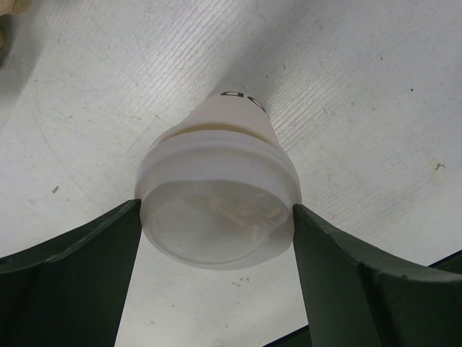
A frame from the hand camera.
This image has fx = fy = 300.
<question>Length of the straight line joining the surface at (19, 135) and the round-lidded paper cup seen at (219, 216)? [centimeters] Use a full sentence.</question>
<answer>The straight-line distance between the surface at (19, 135) and the round-lidded paper cup seen at (219, 216) is 25.0 centimeters.</answer>
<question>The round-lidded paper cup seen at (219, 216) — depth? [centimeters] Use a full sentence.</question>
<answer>The estimated depth of the round-lidded paper cup seen at (219, 216) from the camera is 14.0 centimeters.</answer>
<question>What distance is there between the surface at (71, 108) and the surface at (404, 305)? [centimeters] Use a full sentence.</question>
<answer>The Euclidean distance from the surface at (71, 108) to the surface at (404, 305) measures 28.5 centimeters.</answer>
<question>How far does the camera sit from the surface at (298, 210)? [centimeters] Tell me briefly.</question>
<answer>The depth of the surface at (298, 210) is 13.4 centimeters.</answer>
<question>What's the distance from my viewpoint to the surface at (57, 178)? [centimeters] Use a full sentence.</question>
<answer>The camera is separated from the surface at (57, 178) by 30.2 centimeters.</answer>
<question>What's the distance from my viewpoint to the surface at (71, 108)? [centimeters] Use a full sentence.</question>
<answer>Relative to the camera, the surface at (71, 108) sits at a depth of 26.2 centimeters.</answer>
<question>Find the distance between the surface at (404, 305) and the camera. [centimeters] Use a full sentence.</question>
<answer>The surface at (404, 305) appears at a camera distance of 5.4 centimeters.</answer>
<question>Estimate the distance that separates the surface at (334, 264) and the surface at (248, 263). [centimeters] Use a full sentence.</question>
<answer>Taking depth into account, the surface at (334, 264) and the surface at (248, 263) are 8.3 centimeters apart.</answer>
